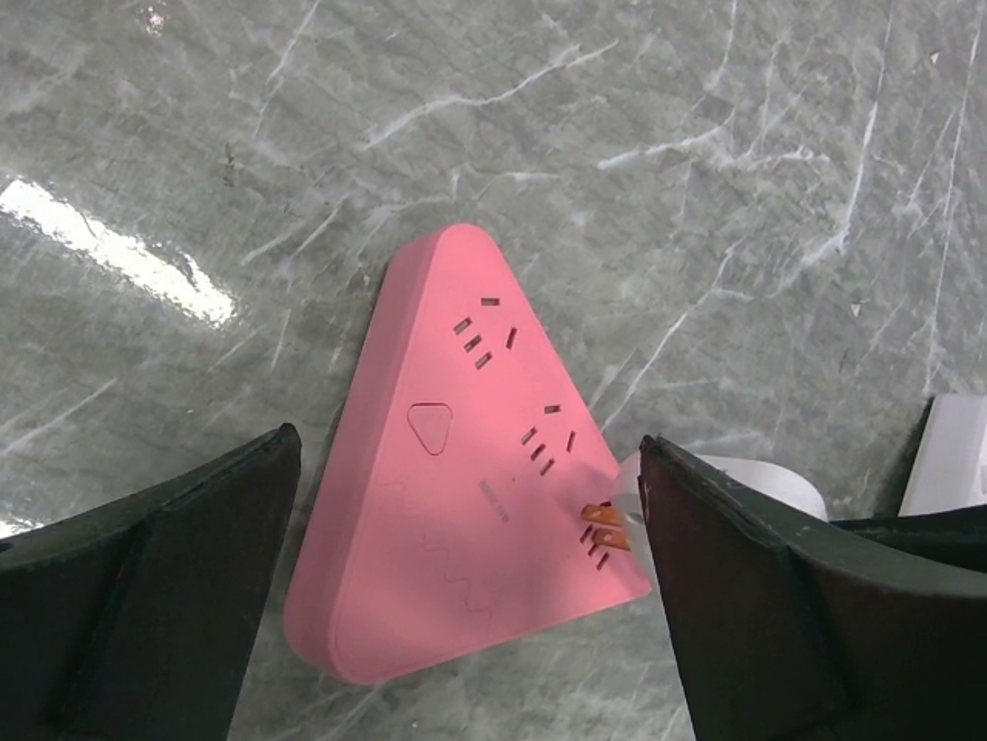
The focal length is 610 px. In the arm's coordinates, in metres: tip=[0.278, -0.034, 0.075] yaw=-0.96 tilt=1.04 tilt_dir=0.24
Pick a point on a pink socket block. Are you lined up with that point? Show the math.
Pink socket block: at (443, 551)
Where the gripper would land if lowered vertically: (425, 441)
Error right in the picture ≈ 0.005 m
Error up in the picture ≈ -0.031 m
Picture right, in the arm's axes = (cos(yaw), sin(yaw)) = (cos(-0.96), sin(-0.96)) = (0.574, -0.819)
Picture up, in the arm's axes = (-sin(yaw), cos(yaw)) = (0.819, 0.574)
Move = error right × picture right + error up × picture up = 0.005 × (0.574, -0.819) + (-0.031) × (0.819, 0.574) = (-0.023, -0.022) m
Target = tip + move = (0.278, -0.034) + (-0.023, -0.022) = (0.255, -0.056) m
Distance to move = √((-0.023)² + (-0.022)²) = 0.032 m
Lined up (within 0.02 m)? 0.032 ≥ 0.02, so no
